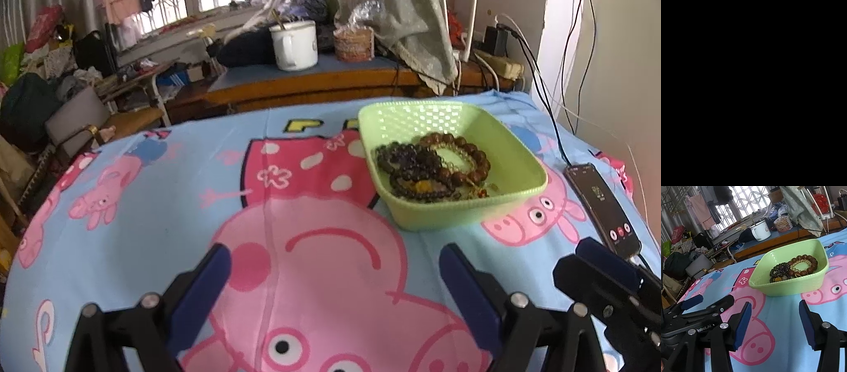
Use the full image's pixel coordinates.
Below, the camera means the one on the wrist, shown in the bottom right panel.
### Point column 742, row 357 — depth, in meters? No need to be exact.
Depth: 0.17 m.

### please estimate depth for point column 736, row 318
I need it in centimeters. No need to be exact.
It's about 10 cm away.

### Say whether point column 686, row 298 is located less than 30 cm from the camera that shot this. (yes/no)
no

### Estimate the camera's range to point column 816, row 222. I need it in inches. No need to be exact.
Roughly 14 in from the viewpoint.

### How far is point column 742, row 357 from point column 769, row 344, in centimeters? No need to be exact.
They're about 6 cm apart.

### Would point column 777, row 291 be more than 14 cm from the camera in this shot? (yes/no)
yes

